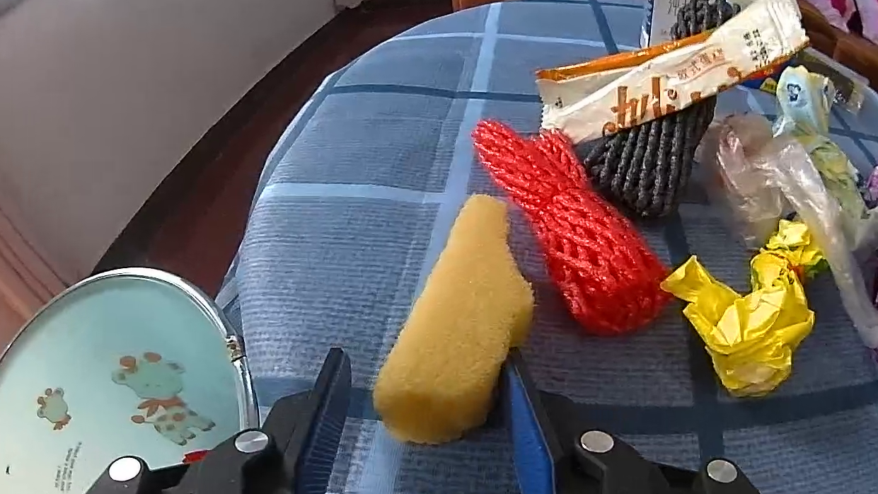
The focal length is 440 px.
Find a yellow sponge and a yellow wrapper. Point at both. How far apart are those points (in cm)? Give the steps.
Yellow sponge: at (473, 309), depth: about 12.0 cm
Yellow wrapper: at (752, 335), depth: about 10.0 cm
Gap across the image: about 8.3 cm
Depth gap = 12.0 - 10.0 = 2.0 cm
Straight-line distance = sqrt(gap across the image^2 + depth gap^2) = sqrt(8.3^2 + 2.0^2) = 8.5 cm
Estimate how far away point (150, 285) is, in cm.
20.9
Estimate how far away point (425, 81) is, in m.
0.286
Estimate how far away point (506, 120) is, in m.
0.248
